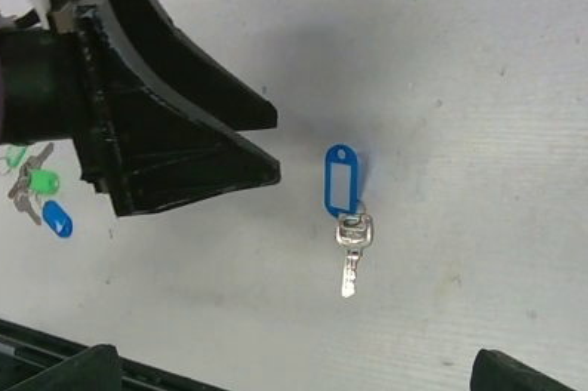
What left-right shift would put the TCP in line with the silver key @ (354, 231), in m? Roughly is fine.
Approximately 0.03 metres right.
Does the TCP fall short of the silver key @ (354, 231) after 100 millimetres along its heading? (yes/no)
Yes.
